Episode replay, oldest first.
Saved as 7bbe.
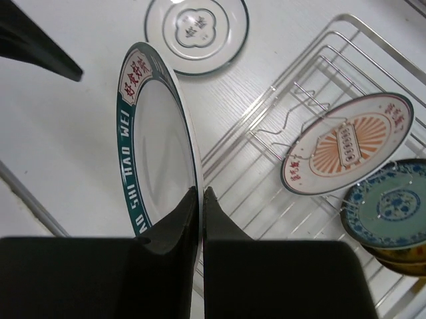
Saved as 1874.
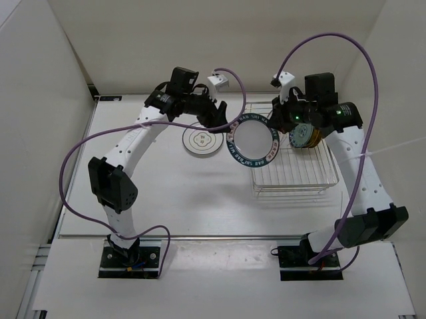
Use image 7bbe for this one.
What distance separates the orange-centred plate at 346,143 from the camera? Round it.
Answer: 13 inches
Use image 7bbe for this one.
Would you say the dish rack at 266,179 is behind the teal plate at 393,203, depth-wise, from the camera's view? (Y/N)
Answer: Y
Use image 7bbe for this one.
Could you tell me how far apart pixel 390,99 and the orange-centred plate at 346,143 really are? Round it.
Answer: 3 inches
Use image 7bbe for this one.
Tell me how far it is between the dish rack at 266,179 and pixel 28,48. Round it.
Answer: 14 inches
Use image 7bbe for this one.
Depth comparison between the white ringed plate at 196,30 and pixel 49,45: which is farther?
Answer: the white ringed plate at 196,30
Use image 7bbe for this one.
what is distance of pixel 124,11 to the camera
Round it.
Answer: 18 inches
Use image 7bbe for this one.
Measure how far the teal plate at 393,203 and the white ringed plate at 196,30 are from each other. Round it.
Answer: 16 inches
